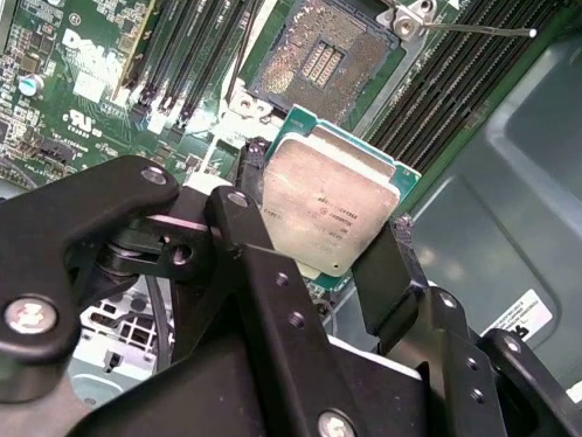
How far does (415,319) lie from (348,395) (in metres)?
0.06

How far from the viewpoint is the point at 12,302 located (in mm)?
61

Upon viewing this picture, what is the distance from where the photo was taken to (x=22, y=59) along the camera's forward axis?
218mm

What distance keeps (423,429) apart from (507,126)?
0.20 metres

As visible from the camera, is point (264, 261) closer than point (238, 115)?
Yes

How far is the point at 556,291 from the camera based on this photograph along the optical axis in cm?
16.5

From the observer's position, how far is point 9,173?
0.25 metres

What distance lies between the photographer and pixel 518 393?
0.10m

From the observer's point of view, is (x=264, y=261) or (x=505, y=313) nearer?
(x=264, y=261)

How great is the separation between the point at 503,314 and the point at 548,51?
13.6 centimetres

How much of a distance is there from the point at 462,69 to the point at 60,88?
0.20m

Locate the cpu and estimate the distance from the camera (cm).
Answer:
(324, 201), 14.6 cm

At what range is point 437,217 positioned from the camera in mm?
250

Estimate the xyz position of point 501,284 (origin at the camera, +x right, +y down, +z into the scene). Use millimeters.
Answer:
(87, 27, 190)

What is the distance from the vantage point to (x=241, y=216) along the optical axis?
0.353 feet

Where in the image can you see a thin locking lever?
[475, 29]

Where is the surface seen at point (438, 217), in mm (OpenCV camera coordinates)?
(79, 0, 250)

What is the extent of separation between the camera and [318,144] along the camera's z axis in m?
0.14

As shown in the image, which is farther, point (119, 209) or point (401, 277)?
point (401, 277)
